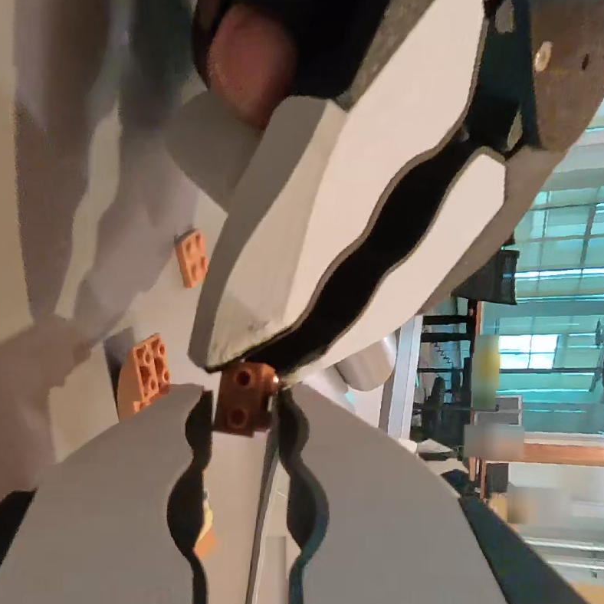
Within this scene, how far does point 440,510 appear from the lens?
9.1 centimetres

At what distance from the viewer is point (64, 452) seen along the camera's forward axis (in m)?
0.150

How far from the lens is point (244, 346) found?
130 millimetres

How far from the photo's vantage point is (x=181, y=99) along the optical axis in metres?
0.224

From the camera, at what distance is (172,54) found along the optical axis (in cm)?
22.1

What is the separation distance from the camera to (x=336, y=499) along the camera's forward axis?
0.298ft

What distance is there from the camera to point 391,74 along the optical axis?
13.1 centimetres
